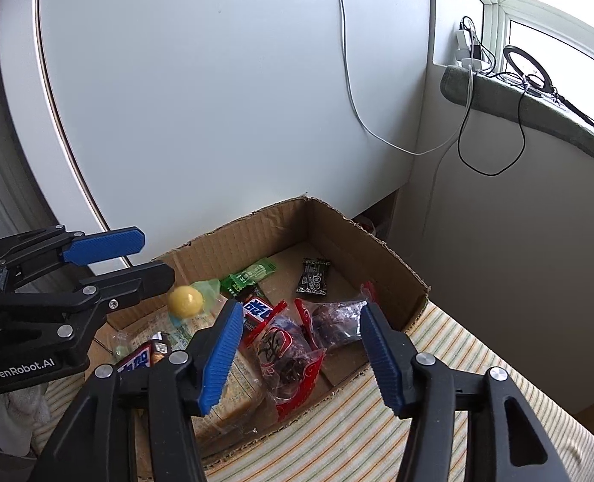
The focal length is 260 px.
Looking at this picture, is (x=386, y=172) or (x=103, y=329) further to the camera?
(x=386, y=172)

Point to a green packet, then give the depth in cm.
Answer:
(251,276), 26.3 cm

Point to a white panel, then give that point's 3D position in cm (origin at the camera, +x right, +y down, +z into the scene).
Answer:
(211,98), at (-8.7, -14.5, 23.0)

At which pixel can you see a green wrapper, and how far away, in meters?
(210, 290), 0.224 meters

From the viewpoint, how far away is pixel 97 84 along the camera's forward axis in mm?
145

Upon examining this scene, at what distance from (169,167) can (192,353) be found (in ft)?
0.722

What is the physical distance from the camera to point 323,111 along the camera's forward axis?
0.336 metres

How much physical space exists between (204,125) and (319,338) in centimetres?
22.9

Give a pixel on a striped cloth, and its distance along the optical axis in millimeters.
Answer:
(383,440), 151 millimeters

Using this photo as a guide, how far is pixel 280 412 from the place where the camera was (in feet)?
0.474

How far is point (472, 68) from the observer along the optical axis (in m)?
0.374

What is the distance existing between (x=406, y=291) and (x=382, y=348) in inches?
5.18

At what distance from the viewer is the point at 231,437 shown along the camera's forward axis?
0.152 metres

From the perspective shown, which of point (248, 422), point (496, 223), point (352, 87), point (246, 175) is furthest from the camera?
point (496, 223)

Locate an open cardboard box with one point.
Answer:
(365, 231)

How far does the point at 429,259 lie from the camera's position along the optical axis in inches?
26.06

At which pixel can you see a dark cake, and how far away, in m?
[285, 355], 0.158 m

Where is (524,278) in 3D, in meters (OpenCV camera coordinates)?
(0.522, 0.087, 0.434)

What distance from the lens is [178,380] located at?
0.216 feet

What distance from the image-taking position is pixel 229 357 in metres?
0.093

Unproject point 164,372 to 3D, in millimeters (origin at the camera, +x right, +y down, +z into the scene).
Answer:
(-41, 40, 66)

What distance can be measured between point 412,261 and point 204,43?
28.78 inches

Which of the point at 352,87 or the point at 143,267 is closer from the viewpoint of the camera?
the point at 143,267
